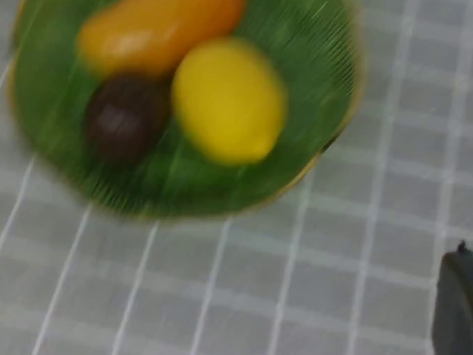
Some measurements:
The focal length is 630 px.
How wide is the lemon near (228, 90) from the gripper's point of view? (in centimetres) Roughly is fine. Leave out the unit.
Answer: 7
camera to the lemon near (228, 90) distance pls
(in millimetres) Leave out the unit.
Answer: 403
